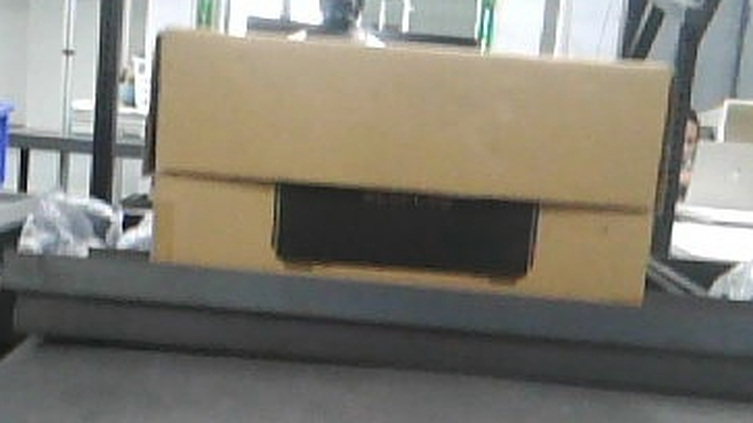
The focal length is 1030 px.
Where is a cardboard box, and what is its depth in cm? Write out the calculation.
Location: (430, 166)
Edges: (154, 141), (654, 185)
Size in the image = √((654 − 154)² + (185 − 141)²) = 502 px
Physical size ≈ 45.9 cm
Distance = focal length × physical size / size in the image = 1030 × 45.9 / 502 = 94.2 cm
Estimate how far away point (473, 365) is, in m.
0.936
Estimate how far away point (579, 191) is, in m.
0.940
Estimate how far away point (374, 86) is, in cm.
92.0
